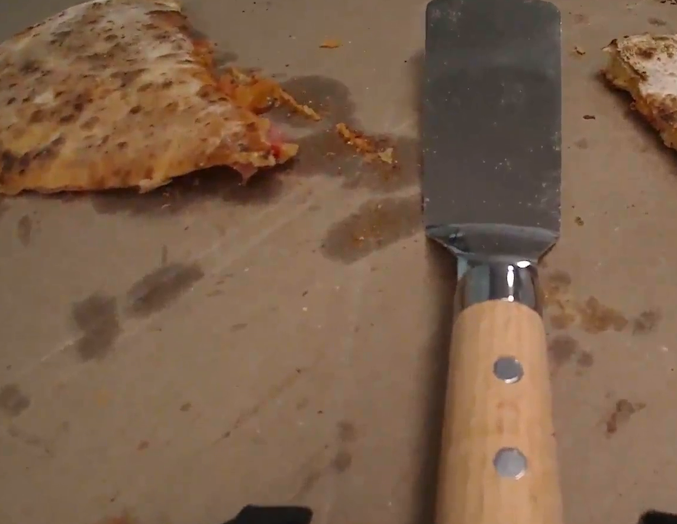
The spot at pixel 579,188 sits 18 centimetres from the camera.
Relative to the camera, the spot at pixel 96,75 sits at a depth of 24 centimetres.
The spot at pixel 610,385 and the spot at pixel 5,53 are 28 centimetres apart.
